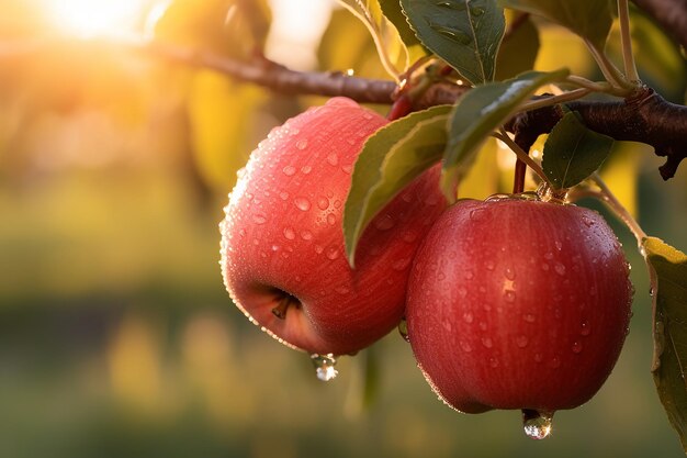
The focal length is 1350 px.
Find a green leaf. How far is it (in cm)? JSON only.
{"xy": [391, 167], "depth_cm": 35.7}
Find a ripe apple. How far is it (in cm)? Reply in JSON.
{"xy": [311, 236], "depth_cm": 41.5}
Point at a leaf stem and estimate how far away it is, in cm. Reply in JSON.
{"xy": [555, 99], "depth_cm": 38.9}
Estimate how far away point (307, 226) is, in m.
0.415
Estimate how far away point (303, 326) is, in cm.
45.3
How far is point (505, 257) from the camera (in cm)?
40.2
